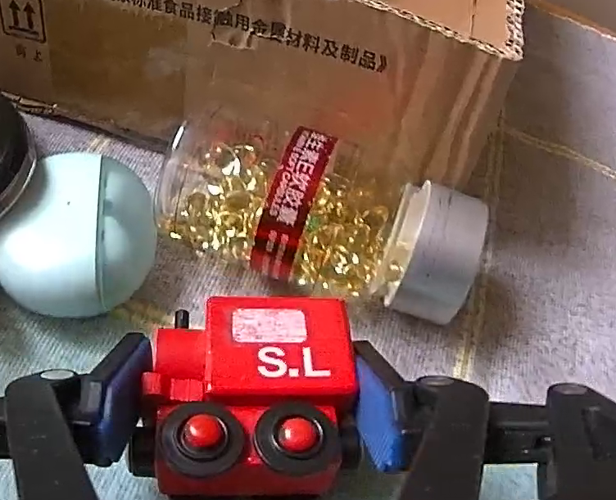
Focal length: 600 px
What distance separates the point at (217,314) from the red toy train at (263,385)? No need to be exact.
The distance is about 2 centimetres.
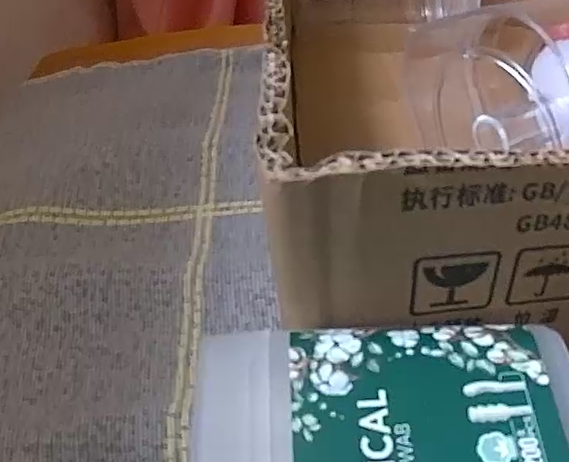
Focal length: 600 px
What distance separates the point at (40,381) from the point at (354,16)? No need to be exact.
The distance is about 24 centimetres.
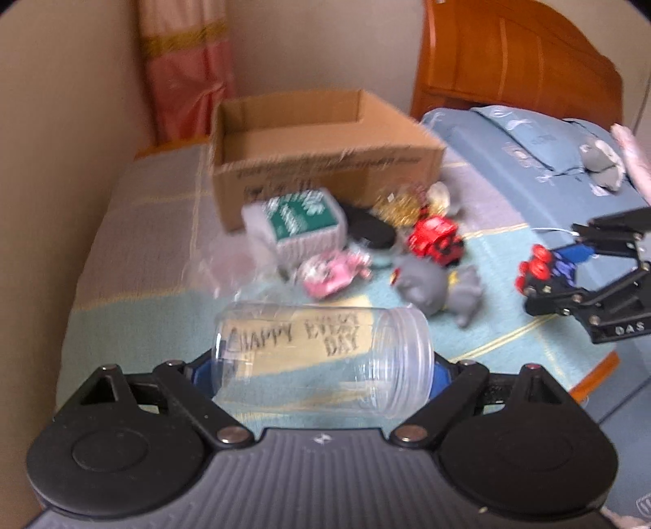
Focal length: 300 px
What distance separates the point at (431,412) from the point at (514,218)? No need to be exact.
The distance is about 38 centimetres.
